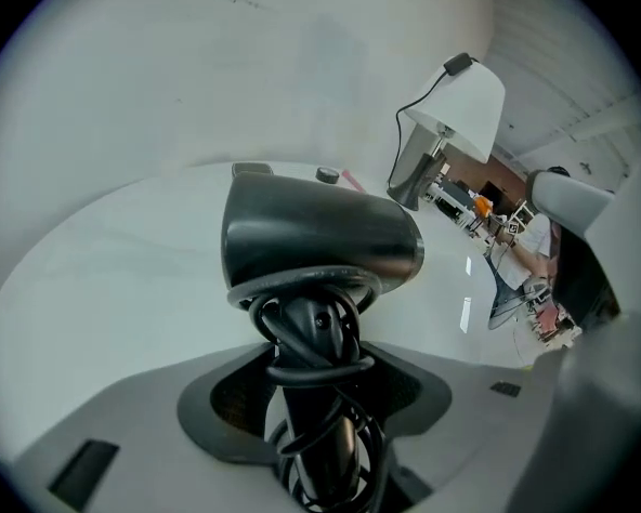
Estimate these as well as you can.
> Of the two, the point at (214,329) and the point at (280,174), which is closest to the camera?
The point at (214,329)
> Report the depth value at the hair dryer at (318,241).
94 mm
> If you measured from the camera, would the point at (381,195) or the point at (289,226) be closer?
The point at (289,226)
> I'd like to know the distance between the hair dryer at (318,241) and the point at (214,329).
105 mm
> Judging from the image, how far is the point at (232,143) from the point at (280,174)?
129 mm
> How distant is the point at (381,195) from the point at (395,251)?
319 mm
